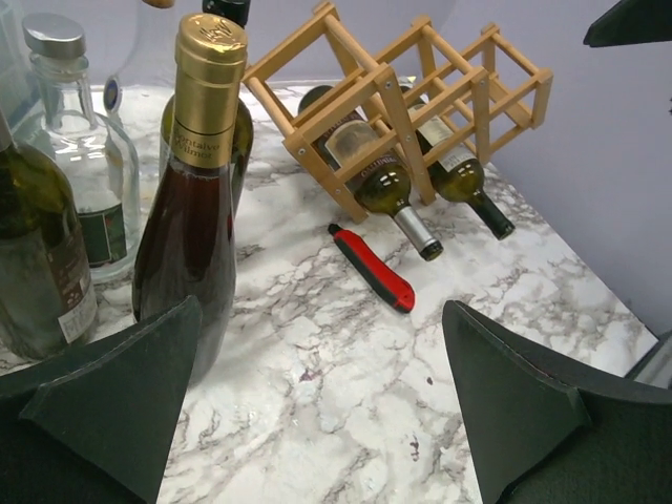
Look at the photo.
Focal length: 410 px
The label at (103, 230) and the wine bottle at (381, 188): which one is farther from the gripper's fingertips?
the wine bottle
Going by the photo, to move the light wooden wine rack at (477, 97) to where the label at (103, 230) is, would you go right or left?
left
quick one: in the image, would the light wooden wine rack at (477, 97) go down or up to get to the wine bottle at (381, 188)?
down
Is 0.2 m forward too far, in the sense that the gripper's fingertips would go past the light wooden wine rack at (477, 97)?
nope
